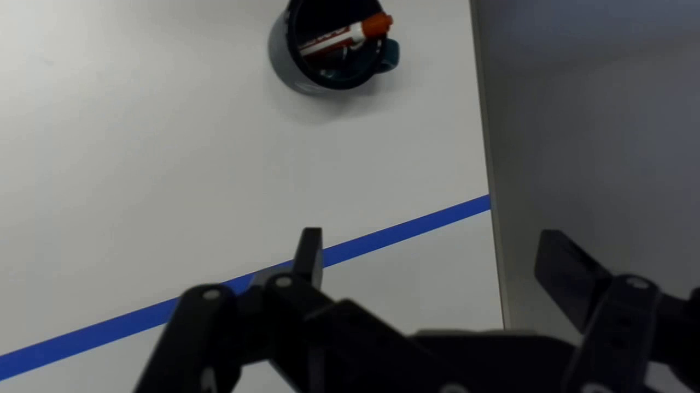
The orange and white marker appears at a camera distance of 36.7 cm.
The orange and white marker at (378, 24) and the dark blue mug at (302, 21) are 7.4 cm apart.
